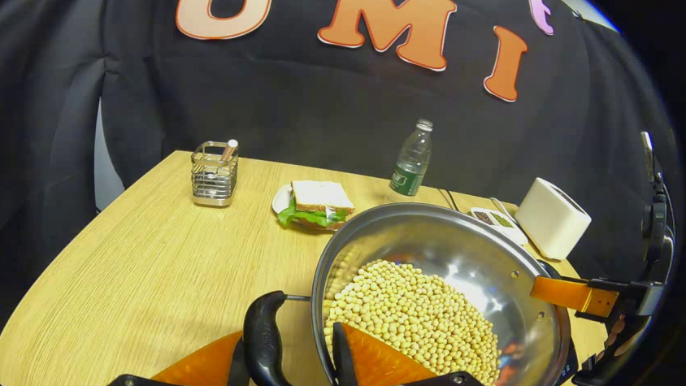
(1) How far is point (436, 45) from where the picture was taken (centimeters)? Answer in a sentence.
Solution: The camera is separated from point (436, 45) by 58.8 centimeters.
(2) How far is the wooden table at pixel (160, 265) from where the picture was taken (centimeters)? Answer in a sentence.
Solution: The camera is separated from the wooden table at pixel (160, 265) by 26.2 centimeters.
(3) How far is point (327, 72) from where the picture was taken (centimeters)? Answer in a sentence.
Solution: The camera is separated from point (327, 72) by 62.8 centimeters.
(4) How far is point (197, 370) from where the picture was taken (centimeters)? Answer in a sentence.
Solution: The camera is separated from point (197, 370) by 7.1 centimeters.
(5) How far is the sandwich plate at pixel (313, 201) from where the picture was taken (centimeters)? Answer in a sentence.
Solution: The camera is separated from the sandwich plate at pixel (313, 201) by 43.7 centimeters.
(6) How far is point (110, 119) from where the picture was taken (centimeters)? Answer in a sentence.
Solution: The camera is separated from point (110, 119) by 51.1 centimeters.
